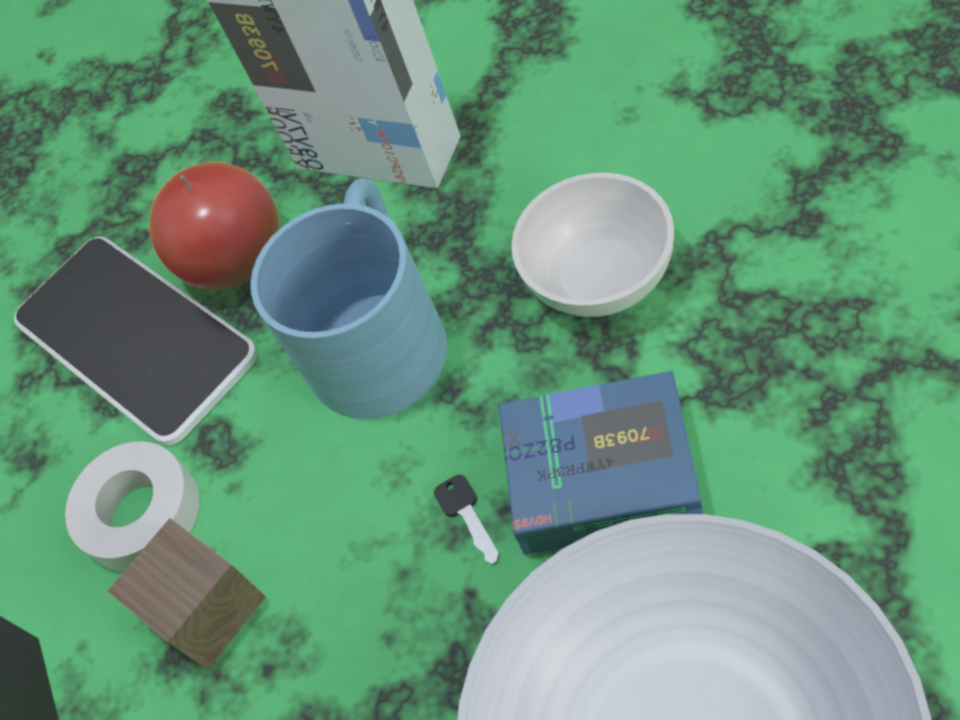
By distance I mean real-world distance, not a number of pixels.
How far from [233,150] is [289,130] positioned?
0.070 m

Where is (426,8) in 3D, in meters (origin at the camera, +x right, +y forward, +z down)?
(-0.035, 0.769, -0.228)

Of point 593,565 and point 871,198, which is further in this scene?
point 871,198

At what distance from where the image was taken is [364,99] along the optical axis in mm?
636

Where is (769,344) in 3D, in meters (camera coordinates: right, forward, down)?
(0.144, 0.589, -0.008)

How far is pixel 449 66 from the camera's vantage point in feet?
2.418

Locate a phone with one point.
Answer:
[136, 339]

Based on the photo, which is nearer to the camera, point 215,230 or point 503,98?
point 215,230

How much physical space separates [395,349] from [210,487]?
129 mm

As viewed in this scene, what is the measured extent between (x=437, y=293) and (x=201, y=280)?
130mm

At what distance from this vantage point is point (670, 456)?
0.541 metres

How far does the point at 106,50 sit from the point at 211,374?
303 millimetres

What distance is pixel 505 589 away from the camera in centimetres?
55.3

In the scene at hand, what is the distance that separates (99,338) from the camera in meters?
0.676

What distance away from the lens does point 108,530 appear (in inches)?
23.43

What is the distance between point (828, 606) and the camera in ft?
1.603

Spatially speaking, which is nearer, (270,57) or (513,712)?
(513,712)

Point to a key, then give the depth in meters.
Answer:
[462, 507], 0.576 meters

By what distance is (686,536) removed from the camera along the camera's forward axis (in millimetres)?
511
